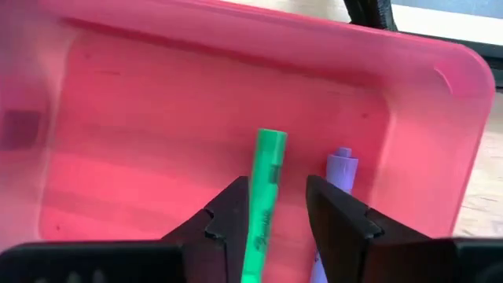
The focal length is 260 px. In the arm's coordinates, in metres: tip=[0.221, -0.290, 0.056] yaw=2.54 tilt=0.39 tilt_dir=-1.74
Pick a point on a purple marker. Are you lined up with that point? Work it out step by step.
Purple marker: pixel (337, 174)
Where the gripper would land: (287, 168)
Error right in the image ≈ 0.030 m
Error up in the image ≈ -0.001 m
Image right, in the arm's axes = (cos(yaw), sin(yaw)) = (cos(2.54), sin(2.54)) = (-0.824, 0.566)
Image up, in the arm's axes = (-sin(yaw), cos(yaw)) = (-0.566, -0.824)
Move = error right · image right + error up · image up = 0.030 · (-0.824, 0.566) + (-0.001) · (-0.566, -0.824) = (-0.024, 0.018) m
Target = tip + move = (0.221, -0.290) + (-0.024, 0.018) = (0.197, -0.272) m
Length of the move = √((-0.024)² + 0.018²) = 0.030 m
Lined up (within 0.02 m)? 0.030 ≥ 0.02, so no
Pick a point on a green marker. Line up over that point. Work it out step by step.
Green marker: pixel (266, 200)
Where the gripper would land: (287, 168)
Error right in the image ≈ -0.012 m
Error up in the image ≈ -0.018 m
Image right, in the arm's axes = (cos(yaw), sin(yaw)) = (cos(2.54), sin(2.54)) = (-0.824, 0.566)
Image up, in the arm's axes = (-sin(yaw), cos(yaw)) = (-0.566, -0.824)
Move = error right · image right + error up · image up = -0.012 · (-0.824, 0.566) + (-0.018) · (-0.566, -0.824) = (0.020, 0.008) m
Target = tip + move = (0.221, -0.290) + (0.020, 0.008) = (0.241, -0.282) m
Length of the move = √(0.020² + 0.008²) = 0.022 m
Lined up before moving (within 0.02 m)? 0.022 ≥ 0.02, so no
